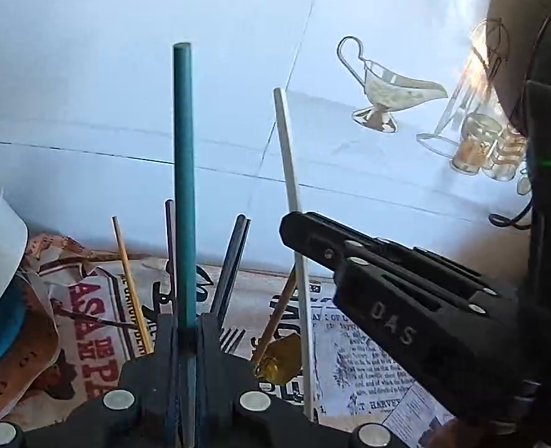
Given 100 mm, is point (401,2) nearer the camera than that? no
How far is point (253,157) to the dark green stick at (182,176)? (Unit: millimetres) Roughly 244 mm.
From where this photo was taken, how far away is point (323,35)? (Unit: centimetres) 29.5 cm from the camera.
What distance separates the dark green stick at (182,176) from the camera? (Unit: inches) Maybe 4.9 in.
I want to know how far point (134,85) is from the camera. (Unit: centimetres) About 29.1 cm from the camera.
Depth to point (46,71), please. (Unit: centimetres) I'd say 26.1 cm.
